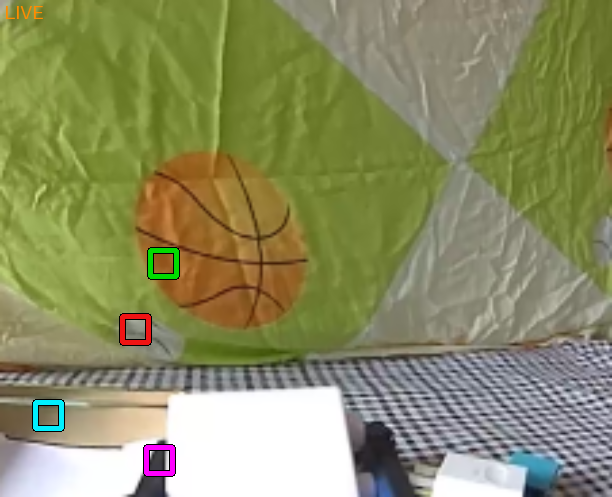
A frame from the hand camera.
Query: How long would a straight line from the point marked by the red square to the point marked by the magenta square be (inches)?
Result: Roughly 15.1 inches.
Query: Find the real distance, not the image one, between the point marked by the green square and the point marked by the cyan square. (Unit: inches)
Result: Roughly 6.7 inches.
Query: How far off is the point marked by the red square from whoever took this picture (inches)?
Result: Roughly 18.1 inches.
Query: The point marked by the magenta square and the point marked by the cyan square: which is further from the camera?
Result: The point marked by the cyan square.
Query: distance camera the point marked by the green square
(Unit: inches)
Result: Roughly 17.4 inches.
